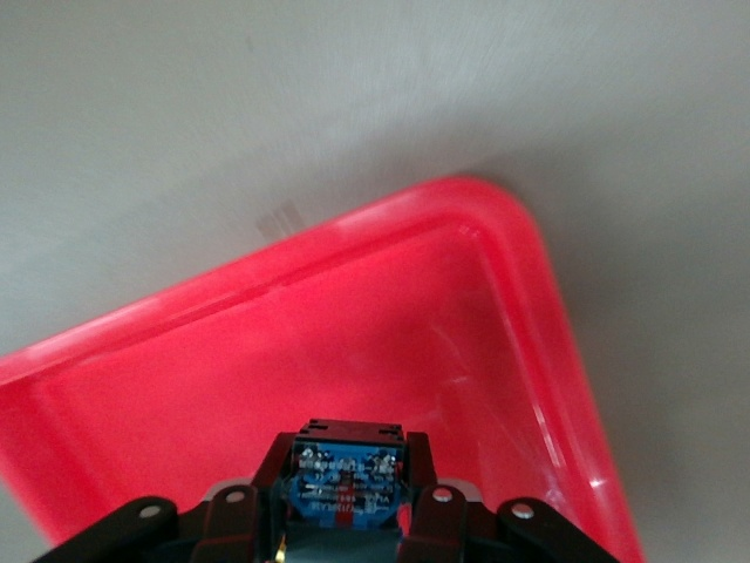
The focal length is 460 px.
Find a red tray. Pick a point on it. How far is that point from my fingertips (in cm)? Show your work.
Where the fingertips would meet: at (350, 458), depth ≈ 16.4 cm
Red tray: at (413, 311), depth ≈ 22.6 cm
Forward = object depth − fingertip depth = 22.6 − 16.4 = 6.2 cm
Right of the fingertips ≈ 2.7 cm
Down from the fingertips ≈ -5.0 cm
Total distance = √(forward² + right² + down²) = √(6.2² + 2.7² + (-5.0)²) = 8.4 cm
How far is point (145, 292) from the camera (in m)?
0.25
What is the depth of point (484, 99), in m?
0.19
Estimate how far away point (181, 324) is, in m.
0.25
